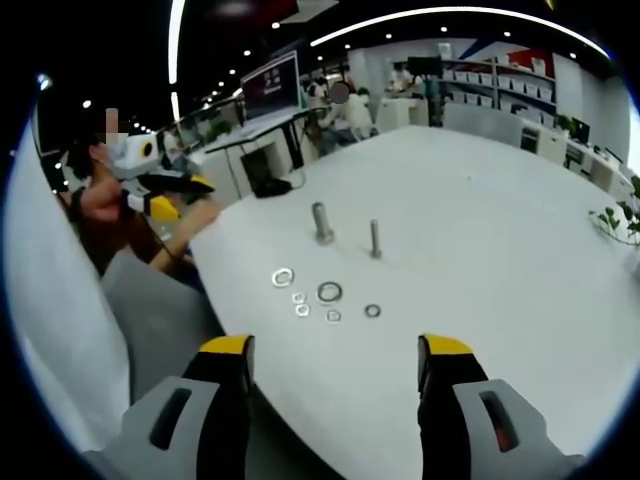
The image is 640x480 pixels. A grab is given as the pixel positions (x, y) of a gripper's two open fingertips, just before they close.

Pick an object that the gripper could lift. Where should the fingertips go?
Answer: [[302, 228], [340, 214]]

